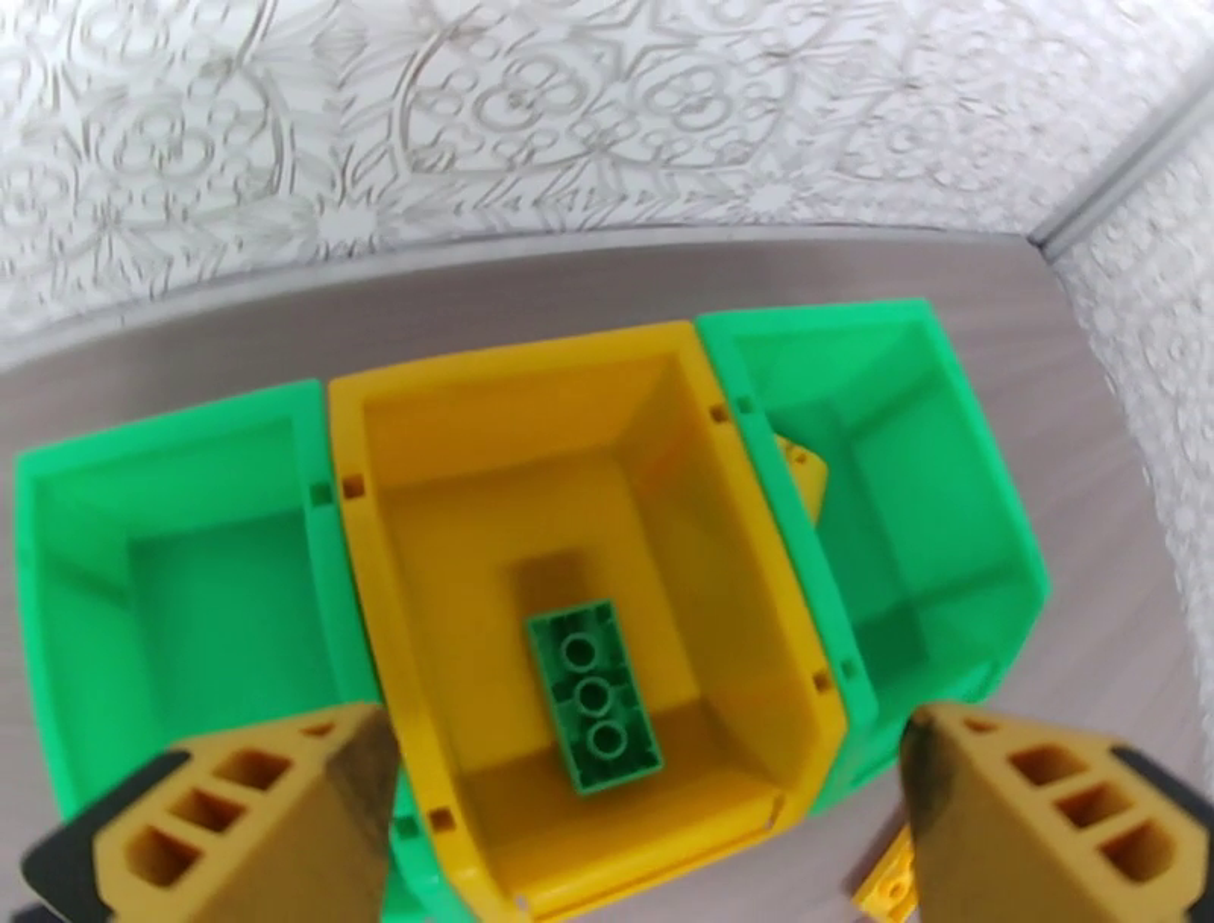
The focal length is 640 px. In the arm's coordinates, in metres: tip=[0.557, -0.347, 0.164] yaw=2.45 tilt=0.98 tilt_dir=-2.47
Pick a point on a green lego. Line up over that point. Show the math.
Green lego: pixel (597, 694)
Spot straight below the gripper: (521, 738)
Offset right in the picture: about 0.024 m
Offset up in the picture: about 0.017 m
Picture right, in the arm's axes = (cos(yaw), sin(yaw)) = (cos(2.45), sin(2.45)) = (-0.770, 0.638)
Picture up, in the arm's axes = (-sin(yaw), cos(yaw)) = (-0.638, -0.770)
Move = offset right * picture right + offset up * picture up = 0.024 * (-0.770, 0.638) + 0.017 * (-0.638, -0.770) = (-0.029, 0.002) m
New position = tip + move = (0.557, -0.347) + (-0.029, 0.002) = (0.528, -0.345) m
Length of the move = sqrt((-0.029)^2 + 0.002^2) = 0.029 m
Lined up before the move (within 0.02 m)? 0.029 >= 0.02, so no
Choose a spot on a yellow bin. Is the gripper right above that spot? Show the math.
Yellow bin: pixel (456, 501)
Spot straight below the gripper: (521, 738)
Offset right in the picture: about -0.030 m
Offset up in the picture: about 0.088 m
Picture right, in the arm's axes = (cos(yaw), sin(yaw)) = (cos(2.45), sin(2.45)) = (-0.770, 0.638)
Picture up, in the arm's axes = (-sin(yaw), cos(yaw)) = (-0.638, -0.770)
Move = offset right * picture right + offset up * picture up = -0.030 * (-0.770, 0.638) + 0.088 * (-0.638, -0.770) = (-0.033, -0.087) m
New position = tip + move = (0.557, -0.347) + (-0.033, -0.087) = (0.524, -0.434) m
Length of the move = sqrt((-0.033)^2 + (-0.087)^2) = 0.093 m
Lined up (within 0.02 m)? 0.093 >= 0.02, so no
